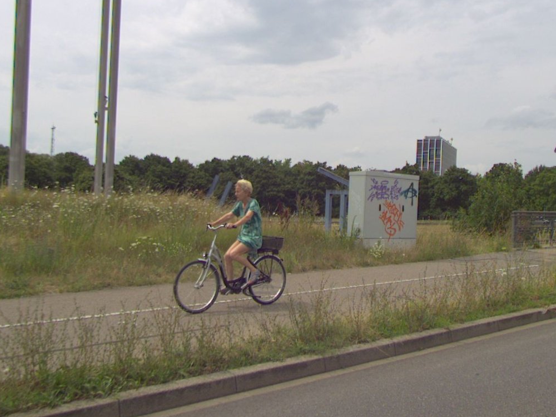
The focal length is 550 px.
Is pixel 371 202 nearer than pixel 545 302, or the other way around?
pixel 545 302

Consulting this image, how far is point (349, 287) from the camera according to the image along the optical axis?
351 inches

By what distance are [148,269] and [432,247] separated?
7.18m

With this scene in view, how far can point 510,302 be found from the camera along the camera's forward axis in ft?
26.0

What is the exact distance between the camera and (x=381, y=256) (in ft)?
40.9

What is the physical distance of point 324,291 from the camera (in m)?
8.44

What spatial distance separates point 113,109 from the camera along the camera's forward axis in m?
18.0

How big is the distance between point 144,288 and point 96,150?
1410 centimetres

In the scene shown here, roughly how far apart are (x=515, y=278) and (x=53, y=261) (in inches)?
284

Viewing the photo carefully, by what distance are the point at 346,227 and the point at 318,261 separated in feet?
12.1

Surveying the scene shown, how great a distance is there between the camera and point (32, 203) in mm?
14341

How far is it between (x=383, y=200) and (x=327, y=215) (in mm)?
1619

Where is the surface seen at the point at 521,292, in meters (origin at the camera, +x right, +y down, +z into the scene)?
(3.68, 1.22, 8.30)

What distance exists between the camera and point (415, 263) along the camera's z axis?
12082 millimetres

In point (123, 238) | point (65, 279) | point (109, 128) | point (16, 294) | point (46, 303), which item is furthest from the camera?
point (109, 128)

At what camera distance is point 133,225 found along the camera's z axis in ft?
40.4

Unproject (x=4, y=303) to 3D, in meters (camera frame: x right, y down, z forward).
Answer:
(-3.44, 1.15, 6.98)

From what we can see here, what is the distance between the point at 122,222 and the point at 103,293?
4635mm

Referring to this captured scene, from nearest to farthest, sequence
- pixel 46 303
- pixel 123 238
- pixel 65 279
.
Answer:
pixel 46 303 < pixel 65 279 < pixel 123 238

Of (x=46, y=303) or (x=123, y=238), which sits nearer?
(x=46, y=303)

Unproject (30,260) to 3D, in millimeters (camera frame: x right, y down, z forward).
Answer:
(-4047, 818, 9067)

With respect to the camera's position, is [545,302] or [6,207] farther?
[6,207]

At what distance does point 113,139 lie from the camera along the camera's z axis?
17990mm
